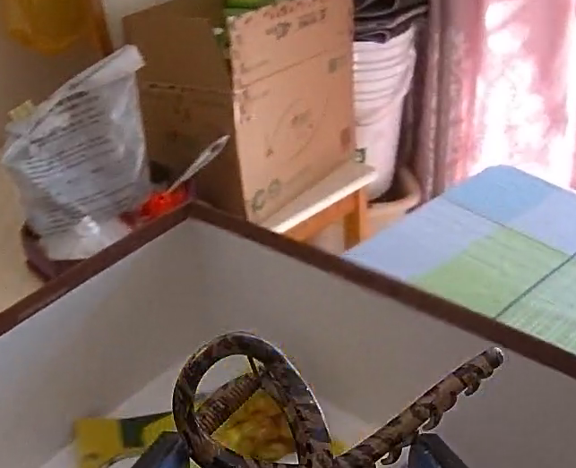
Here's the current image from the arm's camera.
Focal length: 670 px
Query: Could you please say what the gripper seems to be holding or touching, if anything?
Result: It seems to be holding a mottled brown object with a curved loop and a straight, ridged arm.
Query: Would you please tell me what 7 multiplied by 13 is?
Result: 7 multiplied by 13 is 91.
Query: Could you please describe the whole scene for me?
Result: A white-walled container with a dark brown rim fills the foreground, with something yellow inside it and a curved, mottled brown object in front. Behind it are a clear plastic bag, a cardboard box, a white bucket-like container topped with dark cloth, and a surface with blue and green checks. A pink curtain hangs in the background on the right.
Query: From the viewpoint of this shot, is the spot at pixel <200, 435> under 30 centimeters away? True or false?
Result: true
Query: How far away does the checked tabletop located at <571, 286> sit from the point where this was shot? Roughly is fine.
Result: 51 centimeters
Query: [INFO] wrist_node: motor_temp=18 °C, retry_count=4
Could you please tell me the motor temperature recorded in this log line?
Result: 18 °C
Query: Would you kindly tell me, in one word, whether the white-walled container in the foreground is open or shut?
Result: Open
